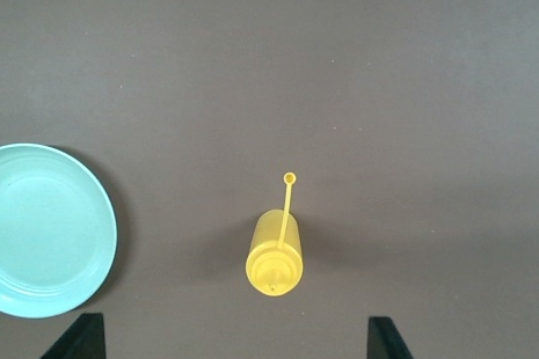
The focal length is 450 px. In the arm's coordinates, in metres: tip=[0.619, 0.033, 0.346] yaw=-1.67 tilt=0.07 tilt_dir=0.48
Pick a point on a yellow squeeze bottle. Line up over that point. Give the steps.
Yellow squeeze bottle: pixel (275, 254)
Going straight down, the gripper lands at: (268, 197)
Offset right in the image ≈ 0.010 m
Offset up in the image ≈ -0.026 m
Image right, in the arm's axes = (cos(yaw), sin(yaw)) = (cos(-1.67), sin(-1.67)) = (-0.099, -0.995)
Image up, in the arm's axes = (-sin(yaw), cos(yaw)) = (0.995, -0.099)
Move = offset right · image right + offset up · image up = 0.010 · (-0.099, -0.995) + (-0.026) · (0.995, -0.099) = (-0.027, -0.007) m
Target = tip + move = (0.619, 0.033) + (-0.027, -0.007) = (0.592, 0.026) m
Distance to move = √((-0.027)² + (-0.007)²) = 0.028 m
Lined up already (within 0.02 m)? 0.028 ≥ 0.02, so no
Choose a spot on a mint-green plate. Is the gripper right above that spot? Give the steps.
Mint-green plate: pixel (28, 218)
Going straight down, the gripper lands at: (268, 197)
Offset right in the image ≈ -0.278 m
Offset up in the image ≈ -0.022 m
Image right, in the arm's axes = (cos(yaw), sin(yaw)) = (cos(-1.67), sin(-1.67)) = (-0.099, -0.995)
Image up, in the arm's axes = (-sin(yaw), cos(yaw)) = (0.995, -0.099)
Move = offset right · image right + offset up · image up = -0.278 · (-0.099, -0.995) + (-0.022) · (0.995, -0.099) = (0.006, 0.279) m
Target = tip + move = (0.619, 0.033) + (0.006, 0.279) = (0.625, 0.312) m
Distance to move = √(0.006² + 0.279²) = 0.279 m
Lined up (within 0.02 m)? 0.279 ≥ 0.02, so no
